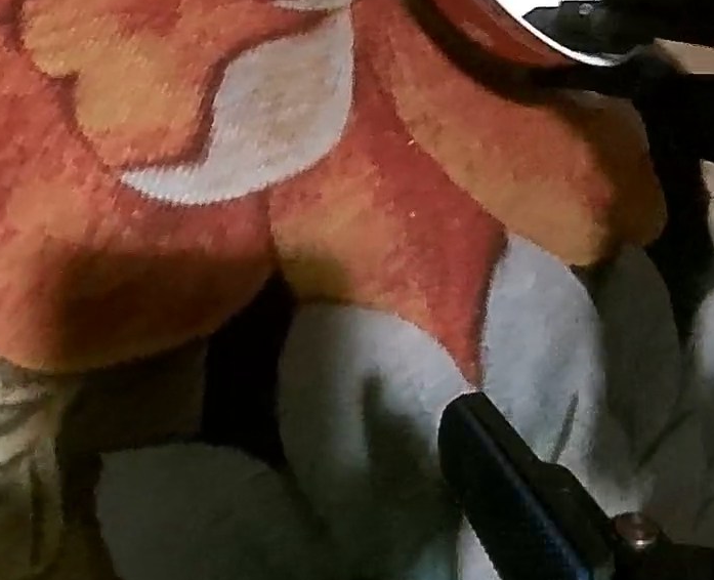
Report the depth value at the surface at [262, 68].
around 18.6 cm
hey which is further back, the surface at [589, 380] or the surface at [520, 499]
the surface at [589, 380]
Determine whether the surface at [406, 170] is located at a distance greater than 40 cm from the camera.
no
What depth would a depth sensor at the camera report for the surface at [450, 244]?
around 20.6 cm
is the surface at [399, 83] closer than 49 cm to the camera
yes
